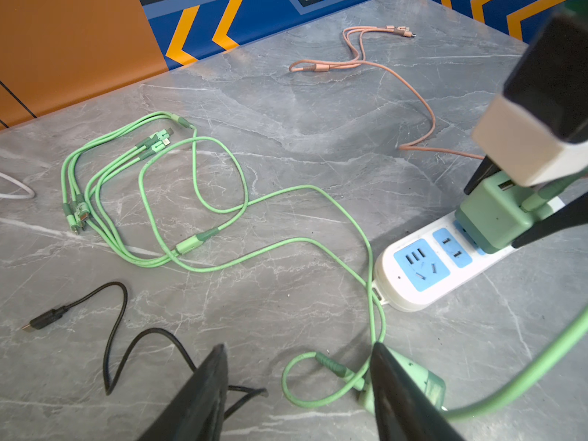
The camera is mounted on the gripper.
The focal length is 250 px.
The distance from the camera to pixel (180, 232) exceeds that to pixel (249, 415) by 73 mm.
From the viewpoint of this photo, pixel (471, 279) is 205 mm away.
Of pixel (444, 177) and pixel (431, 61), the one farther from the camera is pixel (431, 61).
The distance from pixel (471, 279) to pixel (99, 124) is 460 mm.
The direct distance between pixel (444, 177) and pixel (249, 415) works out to 289 mm.
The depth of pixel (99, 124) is 335 mm.
